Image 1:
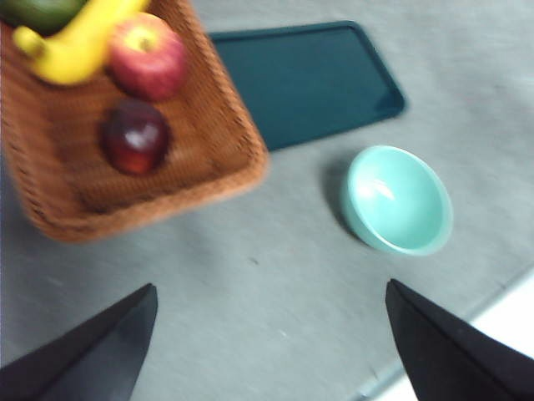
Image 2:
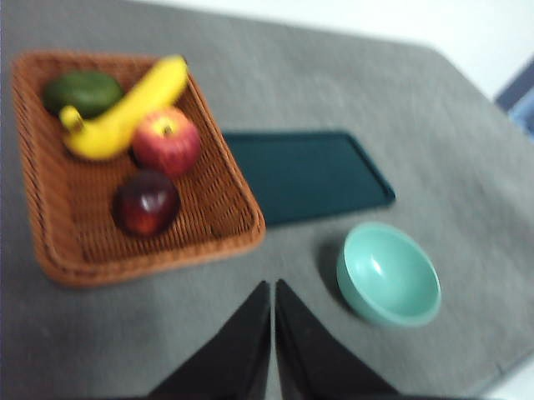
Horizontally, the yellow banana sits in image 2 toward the left.
